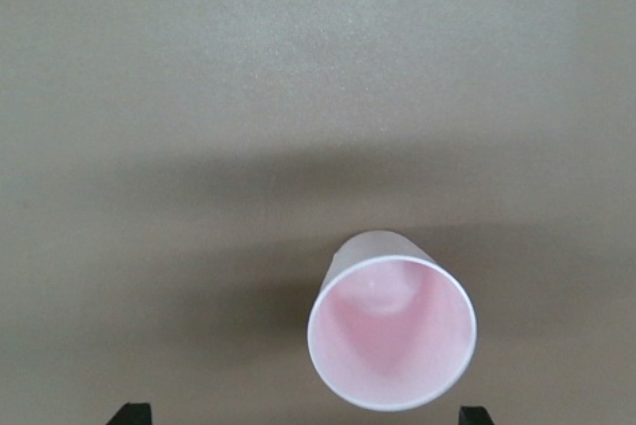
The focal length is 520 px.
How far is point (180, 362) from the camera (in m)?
0.33
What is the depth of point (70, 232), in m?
0.30
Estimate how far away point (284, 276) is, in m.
0.32
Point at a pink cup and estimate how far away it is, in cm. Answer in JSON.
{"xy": [403, 310], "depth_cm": 31.1}
